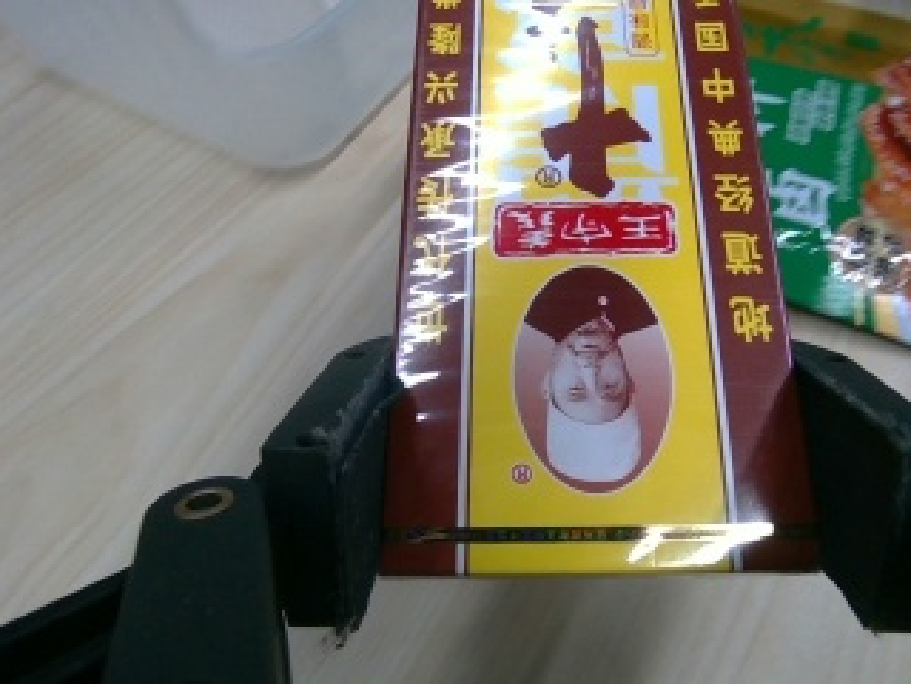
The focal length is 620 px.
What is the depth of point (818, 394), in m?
0.08
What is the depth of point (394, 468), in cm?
8.2
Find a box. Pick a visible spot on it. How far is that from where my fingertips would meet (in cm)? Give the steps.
Where the fingertips would meet: pixel (588, 377), depth ≈ 11.2 cm
Box: pixel (590, 286), depth ≈ 9.0 cm
Forward = object depth − fingertip depth = 9.0 − 11.2 = -2.2 cm
Right of the fingertips ≈ -0.2 cm
Down from the fingertips ≈ -1.5 cm
Total distance = √(forward² + right² + down²) = √((-2.2)² + (-0.2)² + (-1.5)²) = 2.7 cm
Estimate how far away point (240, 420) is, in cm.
16.3
